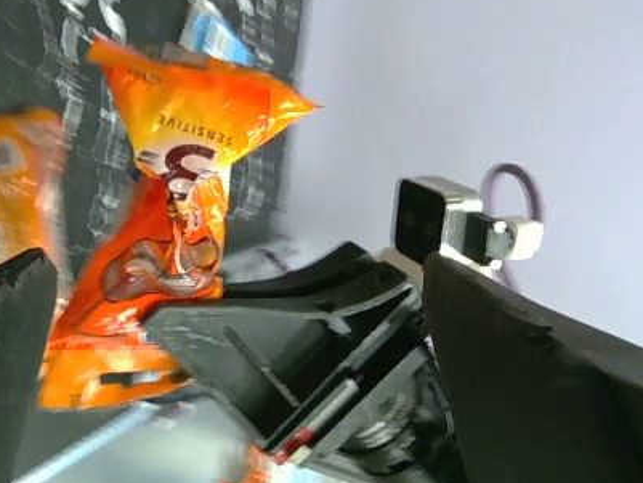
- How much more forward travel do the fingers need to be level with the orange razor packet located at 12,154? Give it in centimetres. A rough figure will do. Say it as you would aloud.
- Seventeen centimetres
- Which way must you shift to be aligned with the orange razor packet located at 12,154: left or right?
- Left
